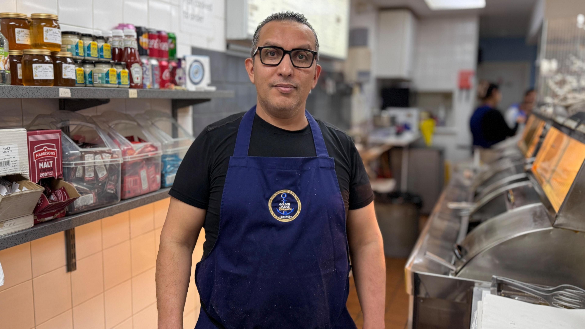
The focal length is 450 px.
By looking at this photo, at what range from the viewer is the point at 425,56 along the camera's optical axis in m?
8.05

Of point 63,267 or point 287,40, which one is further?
point 63,267

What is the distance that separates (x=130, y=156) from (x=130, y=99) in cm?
44

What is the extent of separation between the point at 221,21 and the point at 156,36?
90cm

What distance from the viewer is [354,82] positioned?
6.38 metres

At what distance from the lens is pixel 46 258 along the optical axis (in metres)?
1.81

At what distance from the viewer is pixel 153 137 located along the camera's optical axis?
86.0 inches

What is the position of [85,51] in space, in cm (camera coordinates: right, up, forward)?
(-78, 42, 171)

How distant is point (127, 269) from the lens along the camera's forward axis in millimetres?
2256

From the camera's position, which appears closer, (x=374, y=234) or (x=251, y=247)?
(x=251, y=247)

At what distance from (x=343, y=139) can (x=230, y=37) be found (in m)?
1.62

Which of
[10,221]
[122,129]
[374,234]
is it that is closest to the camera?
[10,221]

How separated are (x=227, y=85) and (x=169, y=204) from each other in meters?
1.79

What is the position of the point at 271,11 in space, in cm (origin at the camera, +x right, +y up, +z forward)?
(-15, 111, 328)

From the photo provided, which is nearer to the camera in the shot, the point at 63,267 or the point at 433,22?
the point at 63,267

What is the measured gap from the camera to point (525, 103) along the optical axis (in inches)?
273

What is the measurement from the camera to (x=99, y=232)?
2.05 meters

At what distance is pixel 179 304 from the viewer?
1.49 m

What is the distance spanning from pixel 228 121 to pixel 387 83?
7.00 meters

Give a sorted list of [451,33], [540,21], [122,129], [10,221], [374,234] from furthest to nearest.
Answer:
[451,33], [540,21], [122,129], [374,234], [10,221]

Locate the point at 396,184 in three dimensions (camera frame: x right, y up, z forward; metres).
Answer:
(1.60, -0.30, 6.98)

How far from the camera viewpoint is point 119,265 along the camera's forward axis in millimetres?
2195

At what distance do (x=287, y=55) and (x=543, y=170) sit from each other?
1.69m
